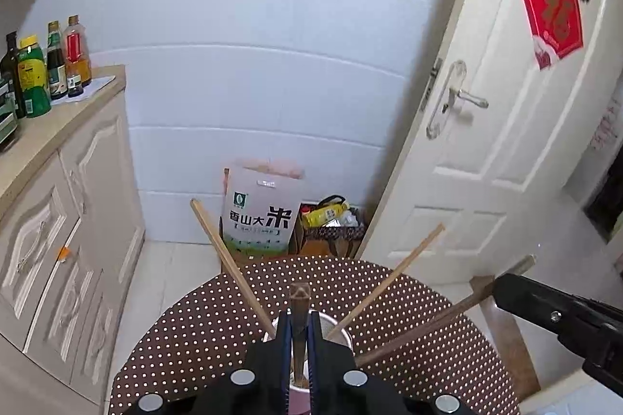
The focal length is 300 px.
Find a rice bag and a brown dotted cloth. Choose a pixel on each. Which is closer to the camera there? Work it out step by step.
Rice bag: at (259, 214), depth ≈ 94.9 cm
Brown dotted cloth: at (182, 349), depth ≈ 29.9 cm
Comparison: 29.9 < 94.9
Closer to the camera: brown dotted cloth
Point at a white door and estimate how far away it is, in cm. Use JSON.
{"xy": [504, 142], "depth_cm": 73.6}
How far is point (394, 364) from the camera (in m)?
0.334
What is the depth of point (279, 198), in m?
0.915
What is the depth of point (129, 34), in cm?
58.4
